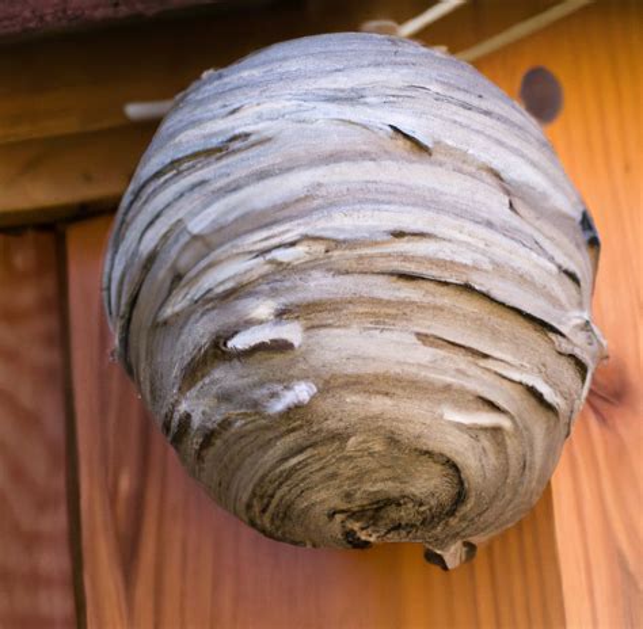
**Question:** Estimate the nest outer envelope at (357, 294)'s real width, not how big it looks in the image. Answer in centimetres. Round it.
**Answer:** about 19 centimetres

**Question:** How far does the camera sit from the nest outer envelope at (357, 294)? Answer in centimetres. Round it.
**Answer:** about 61 centimetres

